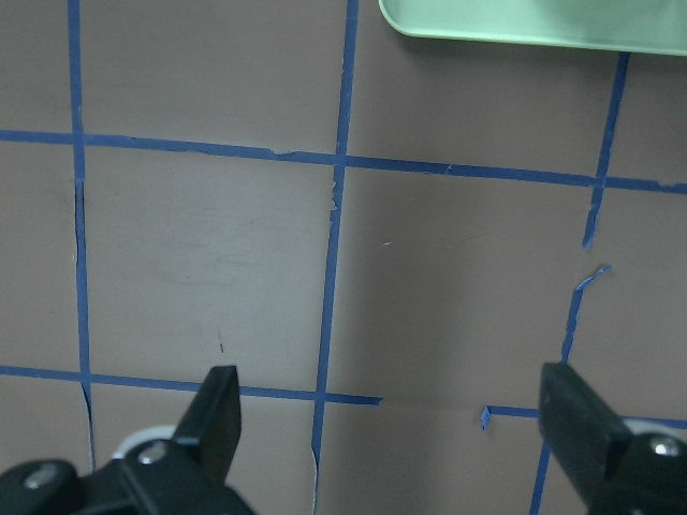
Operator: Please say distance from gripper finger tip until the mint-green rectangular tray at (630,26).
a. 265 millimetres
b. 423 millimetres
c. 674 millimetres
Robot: b
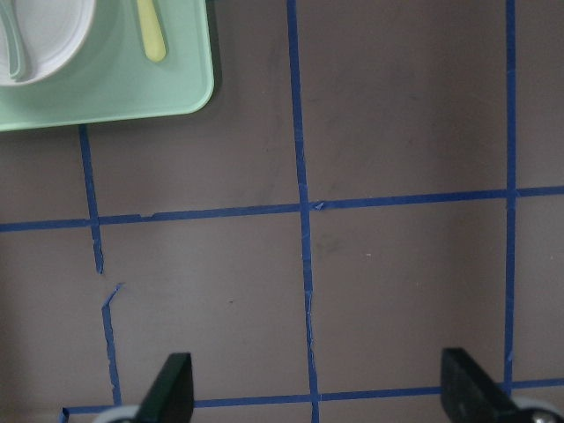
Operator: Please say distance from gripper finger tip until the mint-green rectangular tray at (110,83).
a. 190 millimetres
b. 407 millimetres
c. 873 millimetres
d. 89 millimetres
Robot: b
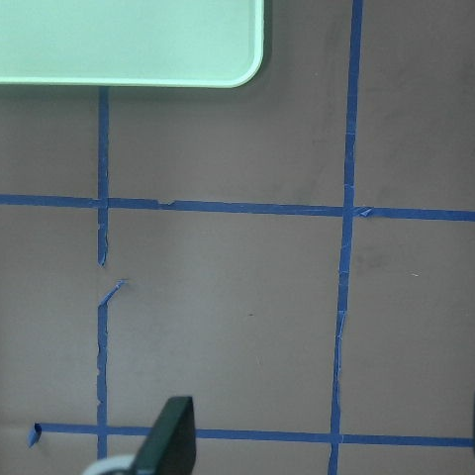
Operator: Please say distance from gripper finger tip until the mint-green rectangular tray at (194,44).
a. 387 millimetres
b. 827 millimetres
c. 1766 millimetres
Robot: a
